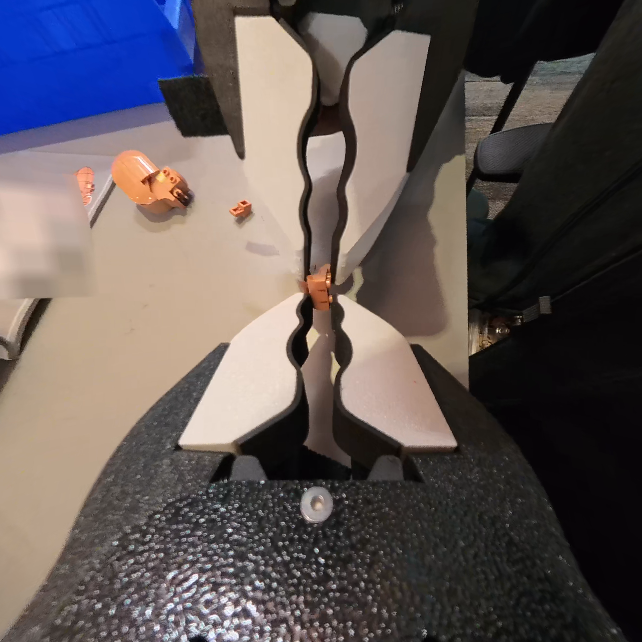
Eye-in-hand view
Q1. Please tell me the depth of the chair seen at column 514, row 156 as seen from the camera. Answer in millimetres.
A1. About 336 mm.

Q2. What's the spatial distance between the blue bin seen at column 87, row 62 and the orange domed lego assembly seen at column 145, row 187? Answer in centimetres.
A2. About 15.1 cm.

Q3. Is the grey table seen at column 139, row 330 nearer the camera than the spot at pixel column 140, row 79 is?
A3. Yes.

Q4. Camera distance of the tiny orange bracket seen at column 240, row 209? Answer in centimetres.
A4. About 21.0 cm.

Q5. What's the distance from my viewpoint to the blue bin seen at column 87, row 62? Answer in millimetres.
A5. About 240 mm.

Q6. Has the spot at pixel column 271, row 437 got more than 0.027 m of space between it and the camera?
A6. Yes.

